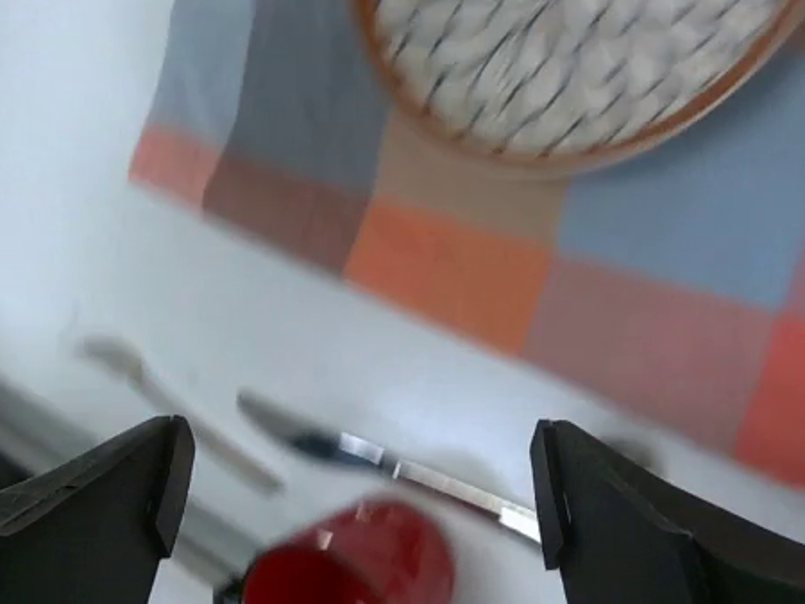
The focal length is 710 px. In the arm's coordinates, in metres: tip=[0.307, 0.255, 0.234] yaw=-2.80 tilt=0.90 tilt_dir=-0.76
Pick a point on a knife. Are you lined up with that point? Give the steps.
Knife: at (321, 444)
Spot straight below the gripper: (595, 348)
Gap right in the picture: about -0.160 m
Gap up in the picture: about -0.066 m
Picture right, in the arm's axes = (cos(yaw), sin(yaw)) = (cos(-2.80), sin(-2.80)) = (-0.942, -0.335)
Picture up, in the arm's axes = (-sin(yaw), cos(yaw)) = (0.335, -0.942)
Move = gap right * picture right + gap up * picture up = -0.160 * (-0.942, -0.335) + (-0.066) * (0.335, -0.942) = (0.129, 0.116) m
New position = tip + move = (0.307, 0.255) + (0.129, 0.116) = (0.436, 0.371) m
Distance to move = sqrt(0.129^2 + 0.116^2) = 0.173 m
Lined up (within 0.02 m)? 0.173 >= 0.02, so no
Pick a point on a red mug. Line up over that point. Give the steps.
Red mug: at (344, 599)
Spot straight below the gripper: (595, 348)
Gap right in the picture: about -0.131 m
Gap up in the picture: about -0.148 m
Picture right, in the arm's axes = (cos(yaw), sin(yaw)) = (cos(-2.80), sin(-2.80)) = (-0.942, -0.335)
Picture up, in the arm's axes = (-sin(yaw), cos(yaw)) = (0.335, -0.942)
Move = gap right * picture right + gap up * picture up = -0.131 * (-0.942, -0.335) + (-0.148) * (0.335, -0.942) = (0.074, 0.183) m
New position = tip + move = (0.307, 0.255) + (0.074, 0.183) = (0.381, 0.438) m
Distance to move = sqrt(0.074^2 + 0.183^2) = 0.197 m
Lined up to begin with (within 0.02 m)? 0.197 >= 0.02, so no
